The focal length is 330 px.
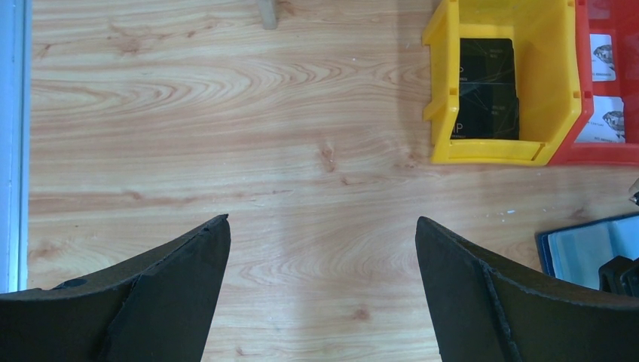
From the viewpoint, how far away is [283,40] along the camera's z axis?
0.37 metres

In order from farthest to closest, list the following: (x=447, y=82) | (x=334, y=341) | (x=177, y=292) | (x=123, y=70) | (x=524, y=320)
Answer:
(x=123, y=70)
(x=334, y=341)
(x=447, y=82)
(x=177, y=292)
(x=524, y=320)

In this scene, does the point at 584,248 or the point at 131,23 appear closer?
the point at 584,248

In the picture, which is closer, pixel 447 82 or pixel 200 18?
pixel 447 82

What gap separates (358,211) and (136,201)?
0.782ft

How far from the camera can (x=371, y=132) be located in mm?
361

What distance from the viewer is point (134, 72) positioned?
36.2 centimetres

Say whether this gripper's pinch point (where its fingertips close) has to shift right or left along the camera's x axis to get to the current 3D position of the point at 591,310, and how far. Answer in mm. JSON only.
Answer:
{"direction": "right", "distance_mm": 45}

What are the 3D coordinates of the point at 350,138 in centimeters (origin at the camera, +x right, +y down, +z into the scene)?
(2.7, -5.1, 36.0)

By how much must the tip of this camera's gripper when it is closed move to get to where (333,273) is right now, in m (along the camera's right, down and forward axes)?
(0.010, 0.076, 0.194)

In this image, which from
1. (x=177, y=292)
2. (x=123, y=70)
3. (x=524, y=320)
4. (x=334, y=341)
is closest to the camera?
(x=524, y=320)

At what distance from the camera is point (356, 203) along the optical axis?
35.2 cm

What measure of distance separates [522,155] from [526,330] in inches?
12.01

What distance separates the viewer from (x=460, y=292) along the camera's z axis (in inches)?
3.96

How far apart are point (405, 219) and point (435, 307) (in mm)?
229

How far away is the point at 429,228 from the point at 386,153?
0.769 ft

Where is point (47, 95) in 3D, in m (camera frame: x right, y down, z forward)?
(-0.308, -0.098, 0.356)

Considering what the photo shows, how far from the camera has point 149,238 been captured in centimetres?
34.2

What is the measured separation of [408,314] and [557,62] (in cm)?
28.8

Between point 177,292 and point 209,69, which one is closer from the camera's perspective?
point 177,292

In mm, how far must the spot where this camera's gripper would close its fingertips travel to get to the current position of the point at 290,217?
203

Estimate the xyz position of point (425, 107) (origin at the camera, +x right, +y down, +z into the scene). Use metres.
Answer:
(0.111, -0.086, 0.362)

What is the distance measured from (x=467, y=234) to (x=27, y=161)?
48.3cm

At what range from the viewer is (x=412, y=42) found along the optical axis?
0.37m

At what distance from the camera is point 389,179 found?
1.168 feet

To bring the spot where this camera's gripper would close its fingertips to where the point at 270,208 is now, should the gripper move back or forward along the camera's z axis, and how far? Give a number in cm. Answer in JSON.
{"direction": "forward", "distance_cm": 20.0}

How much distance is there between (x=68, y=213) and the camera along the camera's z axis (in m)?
0.34
